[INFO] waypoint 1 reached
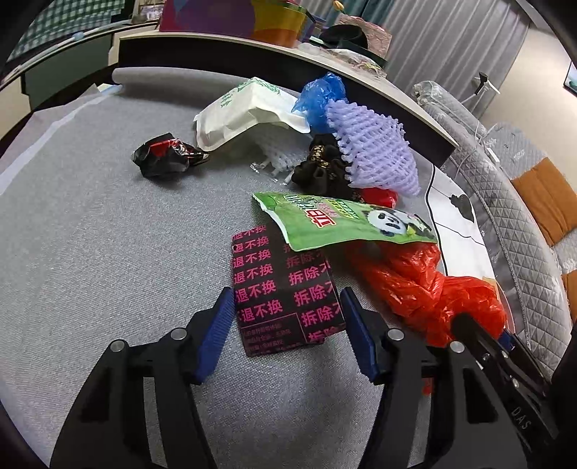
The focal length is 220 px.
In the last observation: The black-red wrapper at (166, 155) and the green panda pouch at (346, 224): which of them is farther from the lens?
the black-red wrapper
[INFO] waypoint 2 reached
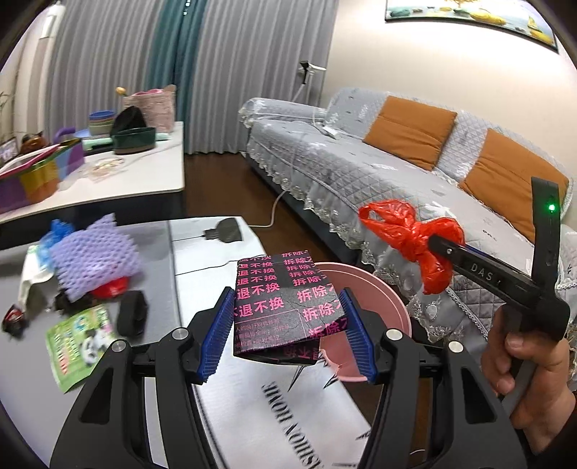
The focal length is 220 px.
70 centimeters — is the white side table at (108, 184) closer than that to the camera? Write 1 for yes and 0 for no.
1
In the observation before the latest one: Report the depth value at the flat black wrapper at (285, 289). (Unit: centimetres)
roughly 12 centimeters
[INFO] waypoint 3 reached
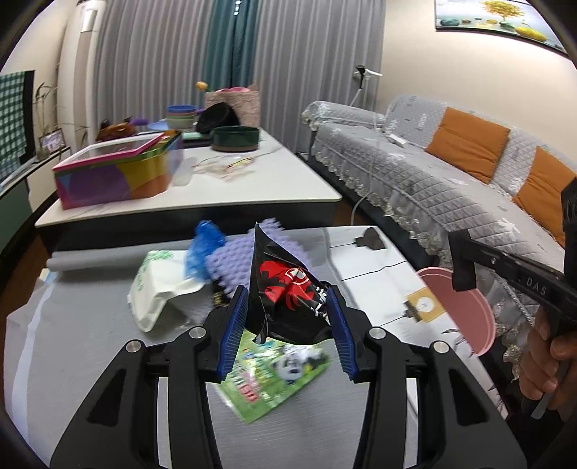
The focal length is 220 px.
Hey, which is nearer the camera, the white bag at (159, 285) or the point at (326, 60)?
the white bag at (159, 285)
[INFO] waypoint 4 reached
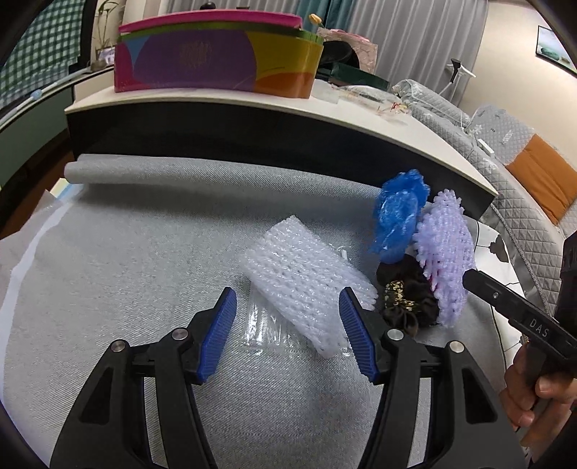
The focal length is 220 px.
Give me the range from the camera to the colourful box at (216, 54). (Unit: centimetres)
roughly 15 centimeters
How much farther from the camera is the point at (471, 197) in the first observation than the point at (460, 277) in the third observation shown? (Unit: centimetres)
51 centimeters
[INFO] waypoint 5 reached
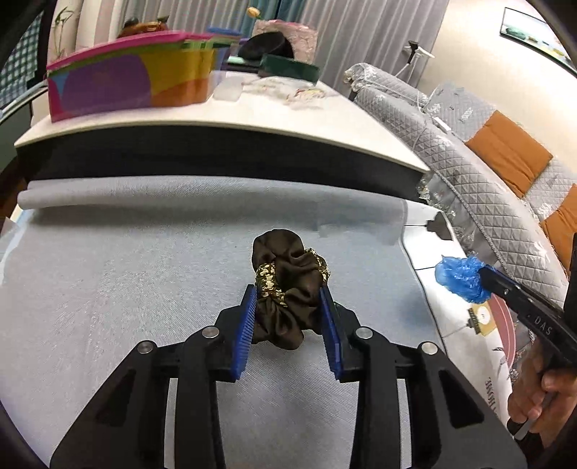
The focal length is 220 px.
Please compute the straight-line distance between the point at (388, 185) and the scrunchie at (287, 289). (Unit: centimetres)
roughly 21 centimeters
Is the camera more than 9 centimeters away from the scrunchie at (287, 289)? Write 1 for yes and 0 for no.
1
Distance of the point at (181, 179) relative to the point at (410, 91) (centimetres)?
roughly 187 centimeters
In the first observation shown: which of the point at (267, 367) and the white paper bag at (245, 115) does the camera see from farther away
the white paper bag at (245, 115)
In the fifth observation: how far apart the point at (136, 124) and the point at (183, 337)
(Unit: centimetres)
roughly 19 centimeters
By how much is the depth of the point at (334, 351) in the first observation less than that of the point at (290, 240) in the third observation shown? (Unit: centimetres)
19 centimeters
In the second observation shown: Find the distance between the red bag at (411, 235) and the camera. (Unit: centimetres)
roughly 23 centimeters
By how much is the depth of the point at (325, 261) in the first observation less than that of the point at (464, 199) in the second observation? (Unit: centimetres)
50 centimeters
